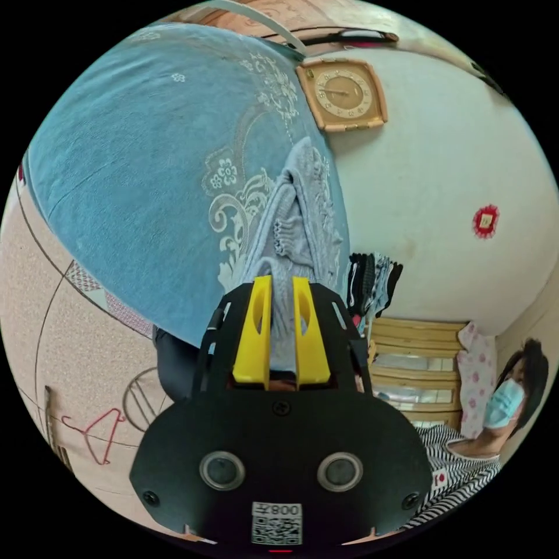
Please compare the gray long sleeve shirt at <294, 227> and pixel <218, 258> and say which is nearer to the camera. pixel <218, 258>
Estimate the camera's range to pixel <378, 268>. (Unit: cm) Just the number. 121.2
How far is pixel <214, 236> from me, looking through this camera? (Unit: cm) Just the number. 22.5
